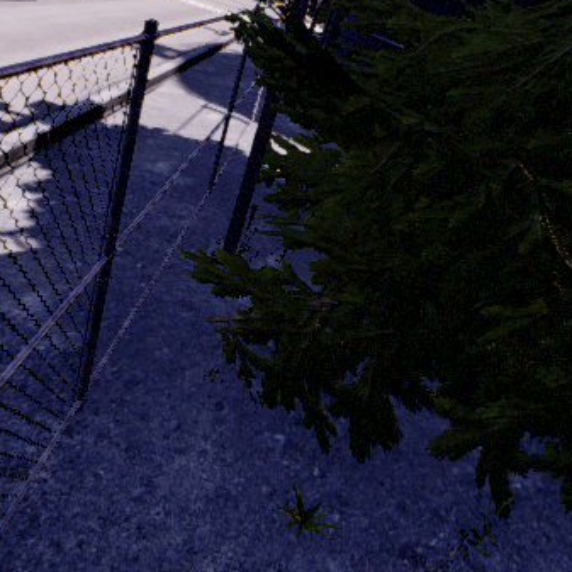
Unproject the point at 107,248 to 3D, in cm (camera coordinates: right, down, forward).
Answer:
(-128, -29, 387)

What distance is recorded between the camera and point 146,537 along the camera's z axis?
13.0 ft

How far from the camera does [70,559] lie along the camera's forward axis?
3.71 meters

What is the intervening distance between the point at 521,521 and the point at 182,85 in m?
15.1

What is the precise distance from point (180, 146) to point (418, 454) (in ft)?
25.7

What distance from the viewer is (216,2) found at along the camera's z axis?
44462 millimetres

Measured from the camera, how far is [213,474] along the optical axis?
4556 millimetres

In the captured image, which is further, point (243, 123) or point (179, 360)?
point (243, 123)

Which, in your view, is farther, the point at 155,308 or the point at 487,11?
the point at 487,11

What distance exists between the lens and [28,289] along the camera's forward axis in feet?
18.8

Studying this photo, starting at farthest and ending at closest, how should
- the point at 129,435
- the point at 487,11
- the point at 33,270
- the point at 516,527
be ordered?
the point at 487,11 → the point at 33,270 → the point at 516,527 → the point at 129,435

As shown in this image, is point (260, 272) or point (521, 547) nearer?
point (260, 272)

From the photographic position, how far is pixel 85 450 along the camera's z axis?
4.38m

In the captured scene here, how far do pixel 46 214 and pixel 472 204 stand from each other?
5.87 meters

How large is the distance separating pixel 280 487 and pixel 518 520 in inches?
87.0

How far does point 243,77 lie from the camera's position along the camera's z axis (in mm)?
19624

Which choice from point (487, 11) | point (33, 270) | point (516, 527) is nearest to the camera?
point (516, 527)

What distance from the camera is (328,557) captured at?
427cm

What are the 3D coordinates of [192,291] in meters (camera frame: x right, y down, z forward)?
(-1.13, 0.01, 6.59)

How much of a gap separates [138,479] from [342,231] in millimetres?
2826

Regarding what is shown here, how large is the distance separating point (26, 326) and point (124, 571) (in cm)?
255

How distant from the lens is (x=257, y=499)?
14.7 ft

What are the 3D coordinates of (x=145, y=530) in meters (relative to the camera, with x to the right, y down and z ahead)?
(-0.98, 1.65, 4.01)
